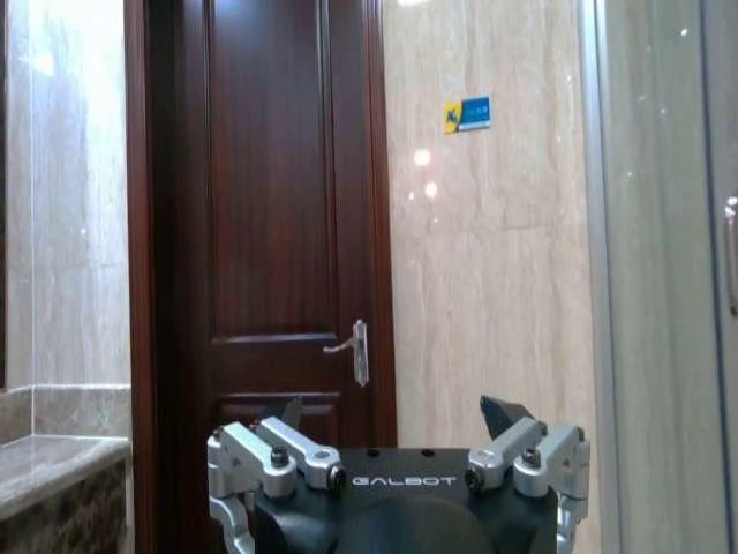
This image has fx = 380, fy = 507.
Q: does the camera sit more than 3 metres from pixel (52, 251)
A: no
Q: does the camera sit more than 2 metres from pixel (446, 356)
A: no
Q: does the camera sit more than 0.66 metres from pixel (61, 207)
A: yes
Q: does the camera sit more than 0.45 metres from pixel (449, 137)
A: yes
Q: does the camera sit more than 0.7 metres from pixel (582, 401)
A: yes
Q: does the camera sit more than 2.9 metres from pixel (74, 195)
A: no
